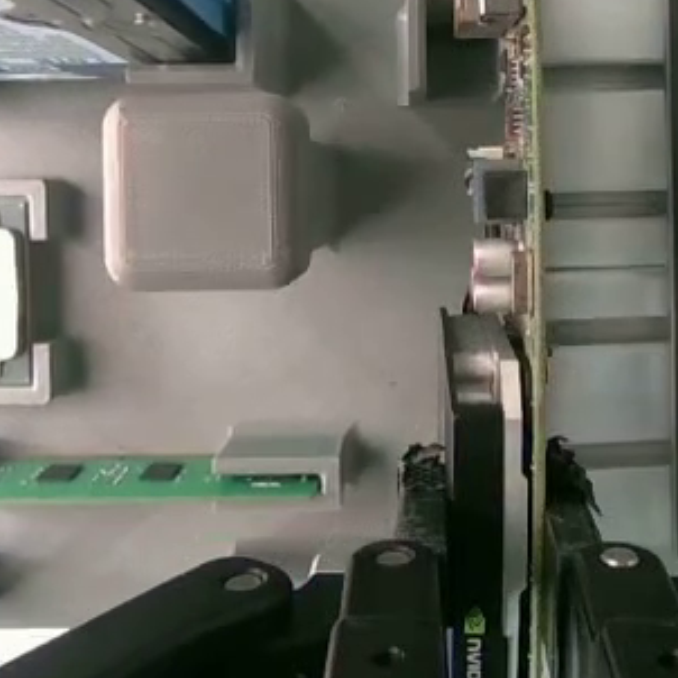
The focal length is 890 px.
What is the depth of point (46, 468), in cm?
26.0
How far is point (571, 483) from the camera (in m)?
0.14
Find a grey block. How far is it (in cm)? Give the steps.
Location: (214, 173)
Edge pixels: (217, 90), (217, 288)
Span in the image = 288 - 90 = 198 px
Physical span ≈ 2.9 cm
Distance = focal length * physical span / span in the image = 890 * 2.9 / 198 = 13.0 cm
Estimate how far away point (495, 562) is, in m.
0.14
